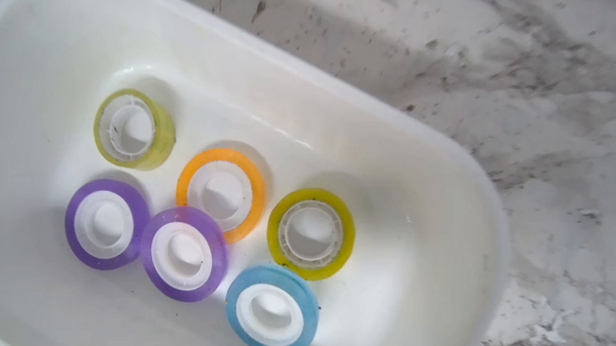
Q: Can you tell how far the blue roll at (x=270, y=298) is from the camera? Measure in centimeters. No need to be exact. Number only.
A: 19
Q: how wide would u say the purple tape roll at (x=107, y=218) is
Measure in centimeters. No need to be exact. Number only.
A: 5
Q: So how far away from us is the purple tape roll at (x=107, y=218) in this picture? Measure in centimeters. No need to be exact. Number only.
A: 20
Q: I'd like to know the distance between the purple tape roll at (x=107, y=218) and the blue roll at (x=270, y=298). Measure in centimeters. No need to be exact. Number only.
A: 12
